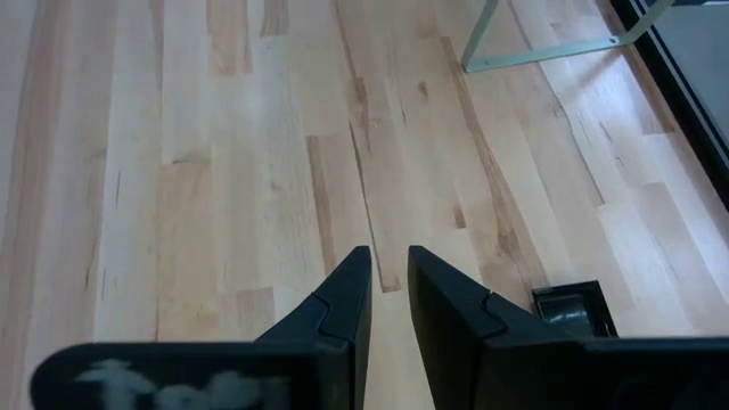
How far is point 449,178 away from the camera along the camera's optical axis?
0.350m

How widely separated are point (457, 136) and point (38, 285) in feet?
1.240

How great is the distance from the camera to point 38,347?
0.266 m

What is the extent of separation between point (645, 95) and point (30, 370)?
24.56 inches

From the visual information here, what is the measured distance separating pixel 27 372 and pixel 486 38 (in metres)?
0.516

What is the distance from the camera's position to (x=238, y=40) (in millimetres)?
387

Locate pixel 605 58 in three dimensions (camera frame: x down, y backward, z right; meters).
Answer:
(-0.168, -0.428, 0.284)

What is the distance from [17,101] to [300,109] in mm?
257

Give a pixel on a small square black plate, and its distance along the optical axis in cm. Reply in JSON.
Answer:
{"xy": [572, 308], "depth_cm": 30.5}

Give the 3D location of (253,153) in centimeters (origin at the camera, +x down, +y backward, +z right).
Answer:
(-4.6, -34.1, -10.0)

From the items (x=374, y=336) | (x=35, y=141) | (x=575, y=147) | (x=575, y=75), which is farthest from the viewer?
(x=575, y=75)

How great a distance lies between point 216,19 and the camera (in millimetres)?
395

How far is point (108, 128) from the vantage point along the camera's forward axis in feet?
1.103

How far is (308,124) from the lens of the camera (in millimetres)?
357

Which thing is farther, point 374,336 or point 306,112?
point 306,112

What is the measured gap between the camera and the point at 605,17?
453mm

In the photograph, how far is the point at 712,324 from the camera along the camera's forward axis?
320mm

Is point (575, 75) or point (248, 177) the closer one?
point (248, 177)
